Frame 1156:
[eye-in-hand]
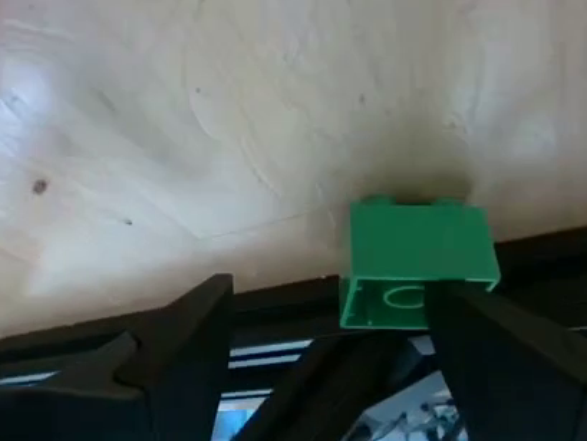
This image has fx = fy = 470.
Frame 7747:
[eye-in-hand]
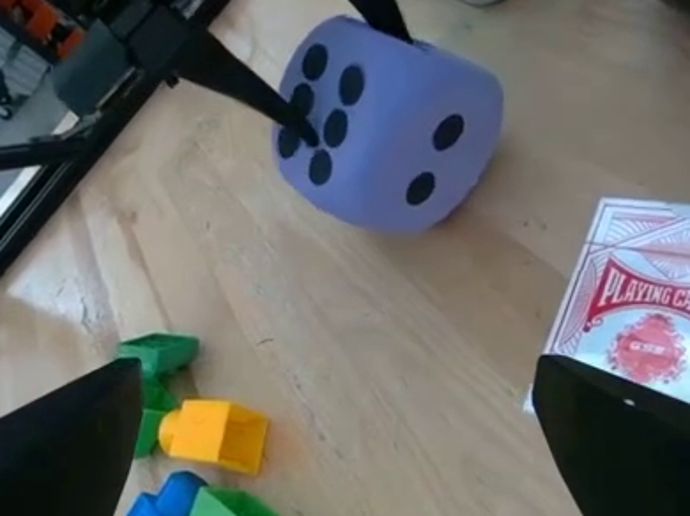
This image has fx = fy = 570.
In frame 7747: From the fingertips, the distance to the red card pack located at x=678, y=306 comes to 5.8 in.
